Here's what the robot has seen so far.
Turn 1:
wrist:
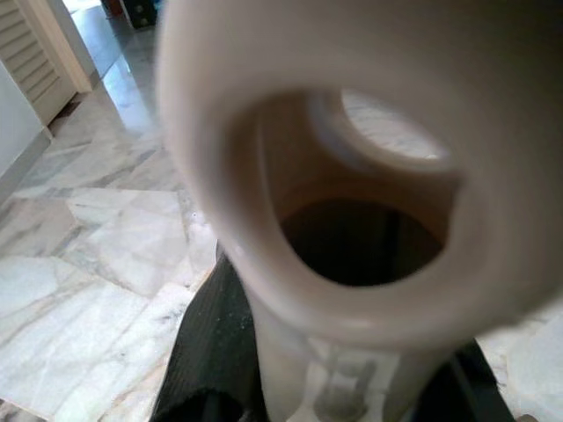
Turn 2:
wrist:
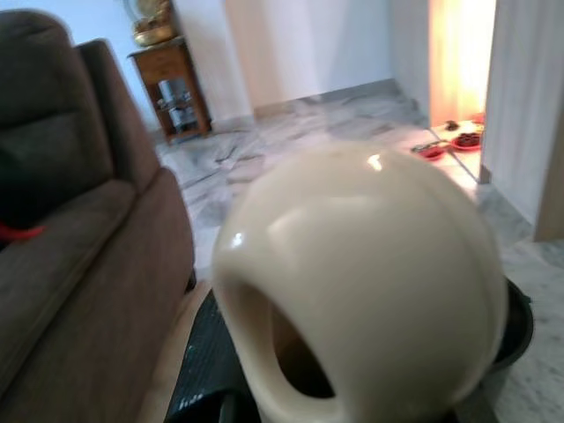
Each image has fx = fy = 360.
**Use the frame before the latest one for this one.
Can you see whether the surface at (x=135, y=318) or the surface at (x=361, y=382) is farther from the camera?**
the surface at (x=135, y=318)

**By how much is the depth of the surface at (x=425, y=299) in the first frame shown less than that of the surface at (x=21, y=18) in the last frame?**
73.3 cm

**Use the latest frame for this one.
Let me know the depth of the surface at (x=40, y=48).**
80.0 cm

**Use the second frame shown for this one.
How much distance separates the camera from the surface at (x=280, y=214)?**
5.8 cm

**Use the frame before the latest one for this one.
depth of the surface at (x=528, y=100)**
9.2 cm

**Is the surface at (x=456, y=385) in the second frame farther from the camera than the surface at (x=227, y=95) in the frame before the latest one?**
no

